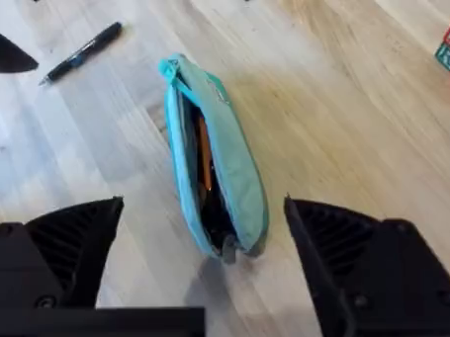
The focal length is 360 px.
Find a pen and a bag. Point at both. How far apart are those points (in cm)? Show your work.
Pen: at (98, 43), depth ≈ 51.7 cm
Bag: at (210, 202), depth ≈ 38.3 cm
Offset across the image ≈ 26.6 cm
Depth offset = 51.7 - 38.3 = 13.4 cm
Distance = √(offset across the image² + depth offset²) = √(26.6² + 13.4²) = 29.8 cm
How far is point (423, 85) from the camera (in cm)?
41.2
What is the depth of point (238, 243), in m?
0.366
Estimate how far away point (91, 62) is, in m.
0.518
